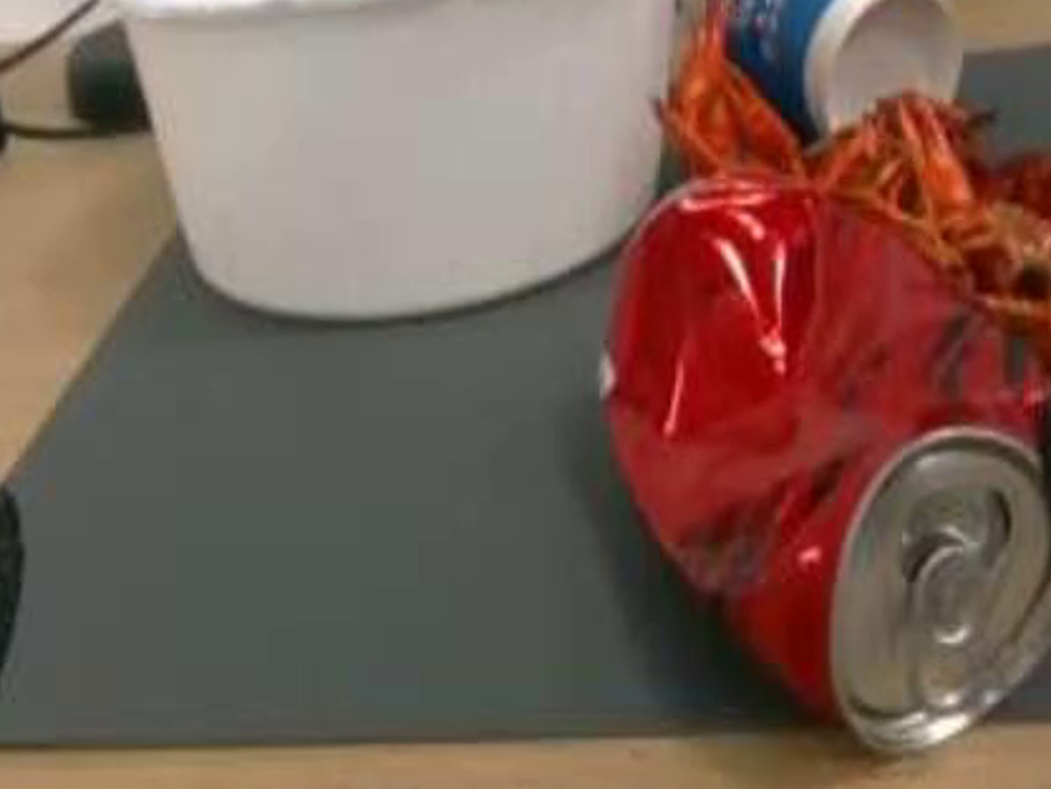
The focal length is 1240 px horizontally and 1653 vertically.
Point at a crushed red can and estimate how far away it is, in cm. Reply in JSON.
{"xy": [918, 603], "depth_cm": 22.3}
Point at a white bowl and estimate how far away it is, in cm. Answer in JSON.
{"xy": [407, 66], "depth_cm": 37.5}
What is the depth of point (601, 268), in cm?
43.5
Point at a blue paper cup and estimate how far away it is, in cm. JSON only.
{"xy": [843, 28], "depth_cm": 45.1}
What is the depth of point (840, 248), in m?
0.30
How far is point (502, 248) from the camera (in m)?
0.41
